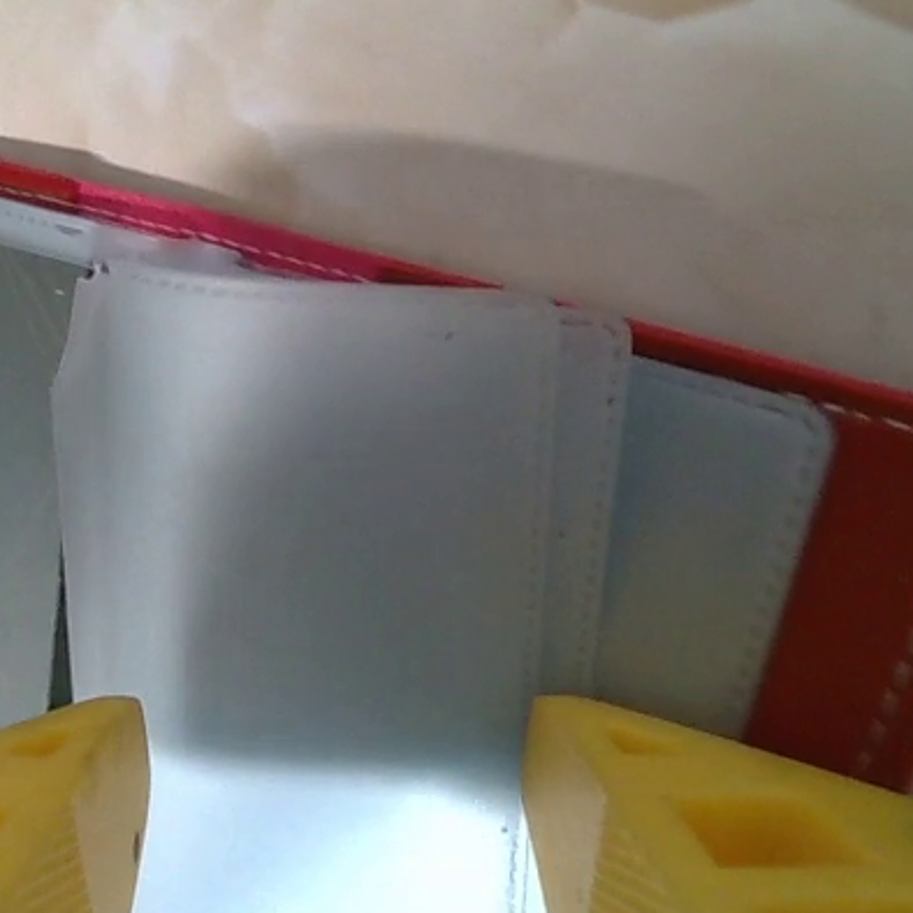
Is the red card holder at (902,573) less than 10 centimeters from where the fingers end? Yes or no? yes
